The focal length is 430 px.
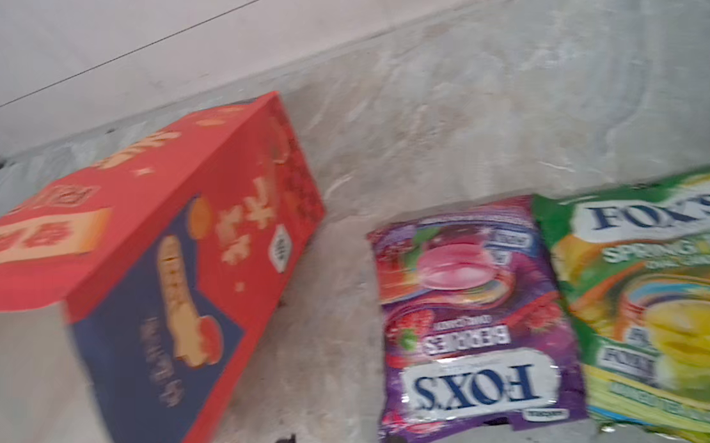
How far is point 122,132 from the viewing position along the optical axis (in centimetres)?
60.9

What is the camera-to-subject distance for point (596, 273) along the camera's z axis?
25.5 centimetres

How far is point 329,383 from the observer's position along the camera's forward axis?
33.2 cm

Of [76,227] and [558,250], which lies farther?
[558,250]

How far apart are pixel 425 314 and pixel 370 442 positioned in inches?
3.66

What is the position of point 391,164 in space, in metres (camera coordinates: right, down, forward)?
(0.033, -0.048, 0.394)

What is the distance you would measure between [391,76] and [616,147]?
216 mm

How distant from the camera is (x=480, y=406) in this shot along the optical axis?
0.869ft

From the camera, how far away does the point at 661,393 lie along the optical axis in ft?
0.732

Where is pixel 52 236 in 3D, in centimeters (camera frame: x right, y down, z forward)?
(-14.6, 0.6, 20.3)

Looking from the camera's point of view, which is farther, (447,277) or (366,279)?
(366,279)

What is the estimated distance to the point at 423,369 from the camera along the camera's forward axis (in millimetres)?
283

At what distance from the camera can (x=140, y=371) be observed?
0.172m

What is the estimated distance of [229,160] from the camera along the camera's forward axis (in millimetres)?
262

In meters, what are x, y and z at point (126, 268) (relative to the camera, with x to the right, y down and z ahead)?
(-0.094, 0.018, 0.175)

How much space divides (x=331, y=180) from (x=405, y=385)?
19.7cm

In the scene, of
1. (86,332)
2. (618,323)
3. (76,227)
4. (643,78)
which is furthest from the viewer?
(643,78)

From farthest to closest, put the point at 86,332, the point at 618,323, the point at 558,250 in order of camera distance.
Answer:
the point at 558,250 > the point at 618,323 > the point at 86,332

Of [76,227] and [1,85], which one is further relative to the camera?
[1,85]

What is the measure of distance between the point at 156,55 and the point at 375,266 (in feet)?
1.316

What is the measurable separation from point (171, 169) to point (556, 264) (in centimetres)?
23.9

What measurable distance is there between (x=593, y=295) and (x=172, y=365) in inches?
8.90

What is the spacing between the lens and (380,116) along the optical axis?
0.423m
